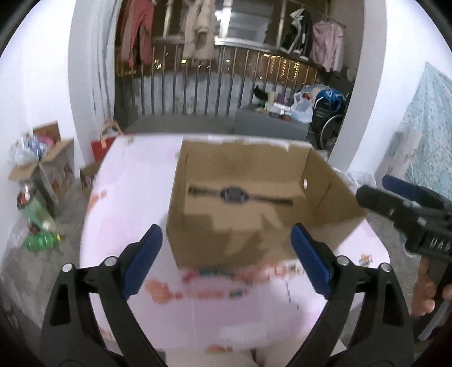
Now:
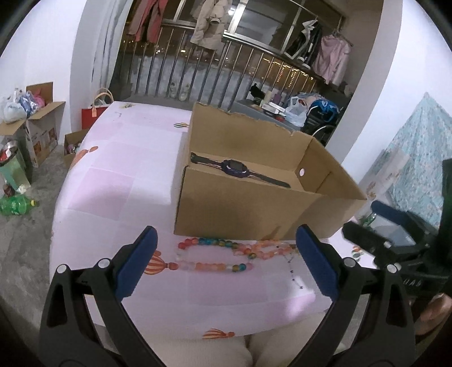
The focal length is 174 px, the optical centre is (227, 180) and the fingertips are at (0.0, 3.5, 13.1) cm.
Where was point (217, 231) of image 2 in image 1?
[217, 261]
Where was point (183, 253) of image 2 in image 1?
[187, 285]
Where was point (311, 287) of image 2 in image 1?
[307, 305]
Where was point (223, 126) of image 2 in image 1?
[215, 155]
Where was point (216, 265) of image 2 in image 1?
[216, 293]
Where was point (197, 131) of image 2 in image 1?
[191, 165]
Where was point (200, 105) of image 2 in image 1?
[188, 143]
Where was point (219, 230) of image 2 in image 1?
[218, 260]
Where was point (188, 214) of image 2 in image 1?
[189, 249]
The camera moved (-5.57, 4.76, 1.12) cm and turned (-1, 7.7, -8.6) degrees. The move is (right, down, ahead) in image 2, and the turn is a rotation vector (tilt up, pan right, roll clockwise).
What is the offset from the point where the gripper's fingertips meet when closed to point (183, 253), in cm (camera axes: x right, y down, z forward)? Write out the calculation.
In image 1: (187, 285)
Lens distortion: too large to triangulate
Depth by eye ≈ 20.0 cm
Right of the camera ≈ -5.4 cm
Down from the camera ≈ 9.3 cm
Offset = (right, down, depth) − fingertips = (-5.4, 9.3, 20.0) − (0.0, 3.5, 13.1) = (-5.4, 5.8, 6.9) cm
Would closing now pinch that exact spot? no
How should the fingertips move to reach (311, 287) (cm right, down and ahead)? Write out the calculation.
In image 1: (307, 305)
Lens distortion: large, but it has little effect on this depth
Corrected for the turn = (307, 305) rotated by (1, -7.7, 8.6) degrees = (262, 303)
Shift in x = 262 − 311 = -49 px
Pixels from centre = 262 − 227 = 35 px
Depth = (focal length × move right − pixels from centre × move ahead) ÷ shift = (174 × (-5.57) − 35 × 1.12) ÷ (-49) = (-969.18 − 39.2) ÷ (-49) = -1008.38 ÷ (-49) = 20.6 cm
Right of the camera ≈ 12.9 cm
Down from the camera ≈ 16.4 cm
Offset = (right, down, depth) − fingertips = (12.9, 16.4, 20.6) − (0.0, 3.5, 13.1) = (12.9, 12.9, 7.5) cm
Would closing now pinch that exact spot? no
